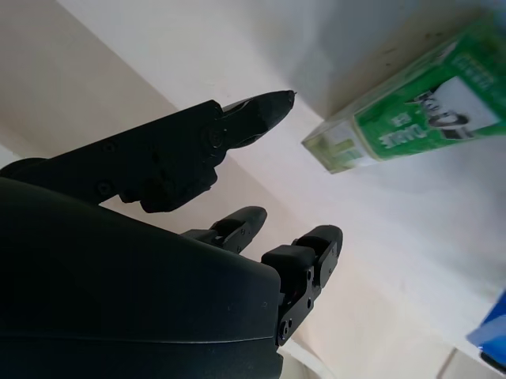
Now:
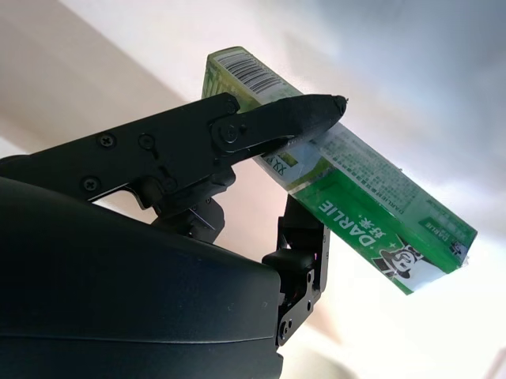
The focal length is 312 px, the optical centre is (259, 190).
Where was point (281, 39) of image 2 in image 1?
[286, 63]
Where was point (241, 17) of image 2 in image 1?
[251, 40]
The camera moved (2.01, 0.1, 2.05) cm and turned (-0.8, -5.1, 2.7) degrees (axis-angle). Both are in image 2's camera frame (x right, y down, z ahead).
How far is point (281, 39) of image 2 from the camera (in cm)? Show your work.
Match in image 1: (286, 63)
Lens distortion: small
Corrected for the turn = (286, 63) rotated by (0.8, 5.1, -2.7) degrees = (308, 55)
Shift in x = 308 - 281 = 27 px
Pixels from centre = 308 - 259 = 49 px
Depth = (focal length × move right - pixels from centre × move ahead) / shift = (312 × 2.01 - 49 × 2.05) / 27 = (627.12 - 100.45) / 27 = 526.67 / 27 = 19.5 cm
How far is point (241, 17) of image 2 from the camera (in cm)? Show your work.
Match in image 1: (251, 40)
Lens distortion: small
Corrected for the turn = (251, 40) rotated by (0.8, 5.1, -2.7) degrees = (272, 34)
Shift in x = 272 - 241 = 31 px
Pixels from centre = 272 - 259 = 13 px
Depth = (focal length × move right - pixels from centre × move ahead) / shift = (312 × 2.01 - 13 × 2.05) / 31 = (627.12 - 26.65) / 31 = 600.47 / 31 = 19.4 cm
